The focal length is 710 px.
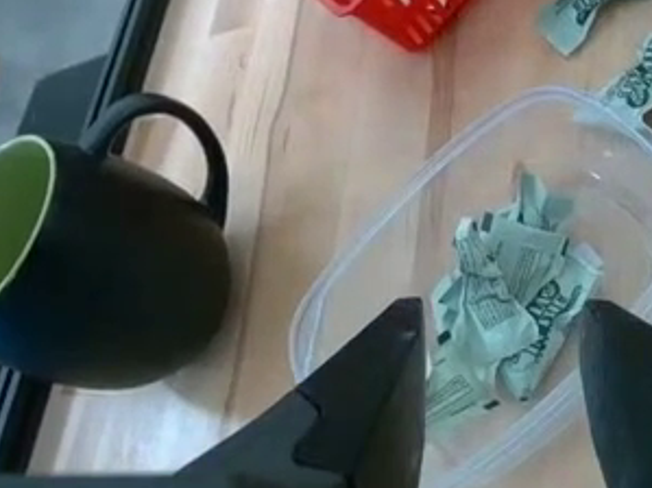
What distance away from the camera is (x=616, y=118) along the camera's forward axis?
250 mm

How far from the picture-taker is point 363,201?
1.093 ft

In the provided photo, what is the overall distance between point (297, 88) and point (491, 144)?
135 millimetres

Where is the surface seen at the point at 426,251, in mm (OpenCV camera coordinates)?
(43, 3, 300)

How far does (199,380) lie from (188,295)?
52 millimetres

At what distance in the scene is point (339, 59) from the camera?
1.246 feet

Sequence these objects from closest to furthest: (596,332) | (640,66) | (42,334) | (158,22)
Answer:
(596,332) < (640,66) < (42,334) < (158,22)

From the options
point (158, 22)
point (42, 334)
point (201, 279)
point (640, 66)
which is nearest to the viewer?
point (640, 66)

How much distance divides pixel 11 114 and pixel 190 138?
7.705 feet

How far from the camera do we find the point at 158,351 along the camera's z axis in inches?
12.76

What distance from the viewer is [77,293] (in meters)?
0.292

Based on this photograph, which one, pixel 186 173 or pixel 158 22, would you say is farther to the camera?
pixel 158 22

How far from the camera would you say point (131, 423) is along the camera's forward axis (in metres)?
0.374

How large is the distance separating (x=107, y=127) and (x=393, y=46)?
143 mm

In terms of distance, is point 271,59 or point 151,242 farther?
point 271,59

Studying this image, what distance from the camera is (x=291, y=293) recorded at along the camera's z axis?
1.116 ft

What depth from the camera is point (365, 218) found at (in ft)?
1.076

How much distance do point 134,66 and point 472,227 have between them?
31.8 cm

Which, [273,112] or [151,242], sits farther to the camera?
[273,112]

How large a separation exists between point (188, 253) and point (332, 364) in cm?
25.3

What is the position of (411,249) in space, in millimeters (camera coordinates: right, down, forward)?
(37, 2, 305)

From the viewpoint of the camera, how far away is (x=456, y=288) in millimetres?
262

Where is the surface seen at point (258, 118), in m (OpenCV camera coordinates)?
(-0.036, -0.070, 0.402)
